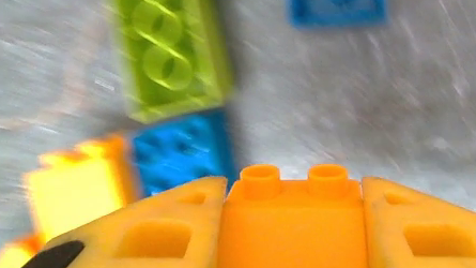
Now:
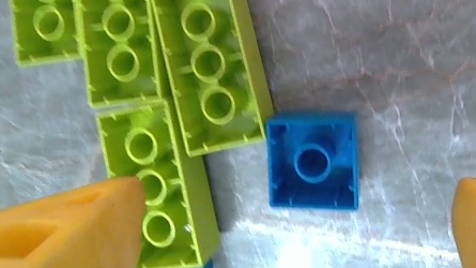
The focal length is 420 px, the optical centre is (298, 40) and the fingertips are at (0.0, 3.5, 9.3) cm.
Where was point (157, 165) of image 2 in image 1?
[170, 5]
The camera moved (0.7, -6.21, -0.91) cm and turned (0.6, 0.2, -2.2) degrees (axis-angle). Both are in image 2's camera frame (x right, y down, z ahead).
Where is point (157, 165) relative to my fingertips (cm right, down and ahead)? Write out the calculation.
Same point in image 1: (170, 5)
Lens distortion: small
Corrected for the turn = (170, 5) rotated by (-0.6, -0.2, 2.2) degrees = (170, 4)
Parallax in y = 4 - 165 = -161 px
Pixels from centre = 4 - 40 = -36 px
Depth = (focal length * move down - pixels from centre * move ahead) / parallax = (420 * (-6.21) - (-36) * (-0.91)) / (-161) = (-2608.2 - 32.76) / (-161) = -2640.96 / (-161) = 16.4 cm
Right of the camera = (x - centre x) * depth / focal length = (157 - 298) * 16.4 / 420 = -5.5 cm
Down from the camera = (y - centre y) * depth / focal length = (165 - 40) * 16.4 / 420 = 4.9 cm
From the fingertips = (right, down, depth) - fingertips = (-5.5, 4.9, 16.4) - (0.0, 3.5, 9.3) = (-5.5, 1.4, 7.1) cm
Would the fingertips close on that exact spot? no
